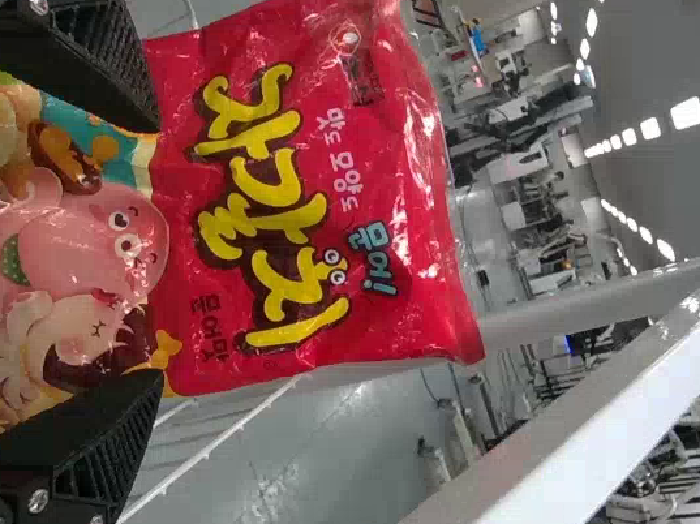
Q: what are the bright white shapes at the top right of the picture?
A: they're ceiling lights.
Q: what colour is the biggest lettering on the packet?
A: it's yellow with a dark outline.
Q: Who is nearer to the camera, pixel (x=107, y=507) or the Jagalchi bag at (x=292, y=200)?
A: pixel (x=107, y=507)
Q: I'd like to know which is nearer the camera: the white post at (x=591, y=420) or pixel (x=217, y=106).
A: the white post at (x=591, y=420)
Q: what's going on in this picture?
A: a black gripper is holding a shiny snack bag with korean writing and cartoon characters on it, in a big room full of equipment.
Q: How far off is pixel (x=381, y=81) from whoever took this picture?
A: approximately 20.9 centimetres
